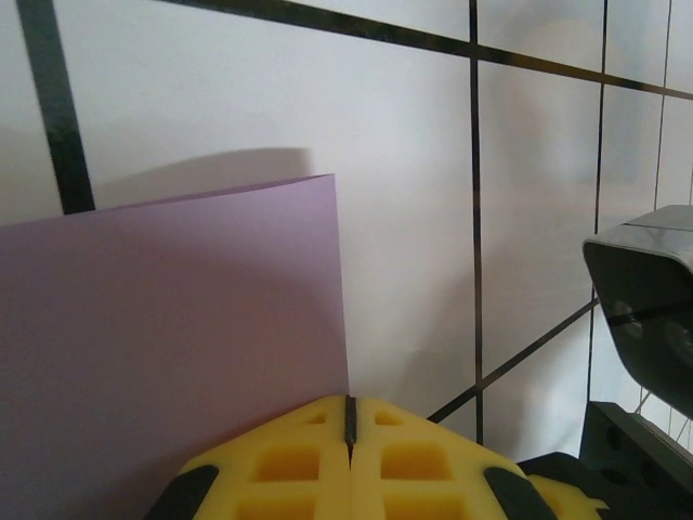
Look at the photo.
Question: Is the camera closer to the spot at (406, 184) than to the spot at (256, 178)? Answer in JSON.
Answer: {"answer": false}

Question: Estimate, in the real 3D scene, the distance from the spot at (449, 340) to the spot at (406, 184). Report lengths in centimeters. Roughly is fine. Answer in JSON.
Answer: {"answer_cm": 5}

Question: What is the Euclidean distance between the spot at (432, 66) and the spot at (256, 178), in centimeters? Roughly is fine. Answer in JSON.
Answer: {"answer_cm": 6}

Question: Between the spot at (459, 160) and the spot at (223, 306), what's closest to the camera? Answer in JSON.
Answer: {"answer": "spot at (223, 306)"}

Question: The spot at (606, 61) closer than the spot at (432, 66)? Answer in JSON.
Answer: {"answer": false}

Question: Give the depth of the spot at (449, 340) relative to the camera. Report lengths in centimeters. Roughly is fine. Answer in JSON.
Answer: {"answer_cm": 12}

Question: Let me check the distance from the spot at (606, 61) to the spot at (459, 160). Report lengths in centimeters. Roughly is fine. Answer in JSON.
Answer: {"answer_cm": 12}

